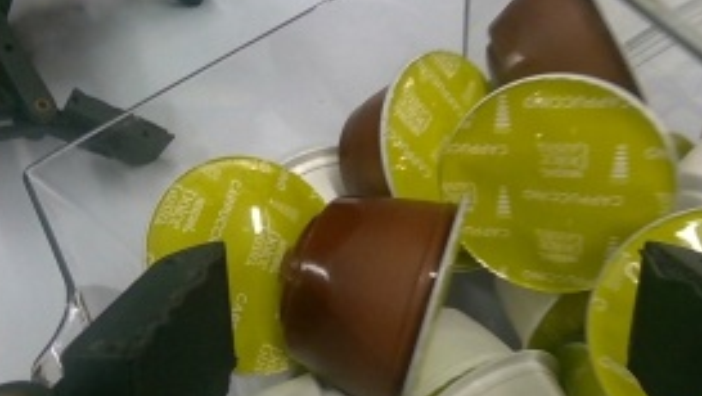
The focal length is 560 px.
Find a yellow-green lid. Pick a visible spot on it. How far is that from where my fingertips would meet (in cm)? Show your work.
Where the fingertips would meet: at (425, 284), depth: about 11.2 cm
Yellow-green lid: at (559, 153), depth: about 12.5 cm
Forward = object depth - fingertip depth = 12.5 - 11.2 = 1.3 cm
Right of the fingertips: about 3.1 cm
Down from the fingertips: about -2.8 cm
Total distance = sqrt(forward^2 + right^2 + down^2) = sqrt(1.3^2 + 3.1^2 + (-2.8)^2) = 4.4 cm
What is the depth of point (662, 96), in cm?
23.0
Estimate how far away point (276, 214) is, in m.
0.136
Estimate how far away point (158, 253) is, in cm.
11.9
